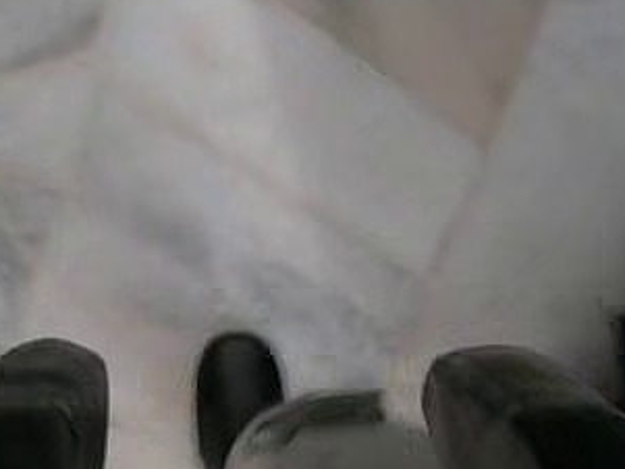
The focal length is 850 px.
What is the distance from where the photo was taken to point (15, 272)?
0.607 meters

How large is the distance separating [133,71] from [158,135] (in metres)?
0.051

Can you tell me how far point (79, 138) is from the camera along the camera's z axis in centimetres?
62.3

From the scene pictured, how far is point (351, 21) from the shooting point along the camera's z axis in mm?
669

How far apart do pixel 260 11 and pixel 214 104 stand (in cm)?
7.9

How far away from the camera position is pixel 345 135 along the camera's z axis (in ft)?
2.171

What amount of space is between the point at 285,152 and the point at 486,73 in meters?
0.169

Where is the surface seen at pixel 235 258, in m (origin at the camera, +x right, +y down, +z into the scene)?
(-0.060, 0.018, 0.639)

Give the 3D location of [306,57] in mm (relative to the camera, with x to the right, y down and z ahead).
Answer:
(-7, -134, 661)

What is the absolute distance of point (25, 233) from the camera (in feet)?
2.002

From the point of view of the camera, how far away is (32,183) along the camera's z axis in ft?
2.013

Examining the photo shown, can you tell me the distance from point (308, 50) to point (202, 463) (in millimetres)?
324

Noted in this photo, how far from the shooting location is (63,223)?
2.021 feet

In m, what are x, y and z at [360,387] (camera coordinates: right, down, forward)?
(0.035, 0.118, 0.651)

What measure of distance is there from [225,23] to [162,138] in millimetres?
99

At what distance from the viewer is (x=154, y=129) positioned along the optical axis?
0.634m

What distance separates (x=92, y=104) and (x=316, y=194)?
18.1cm

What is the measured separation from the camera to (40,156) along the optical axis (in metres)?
0.616
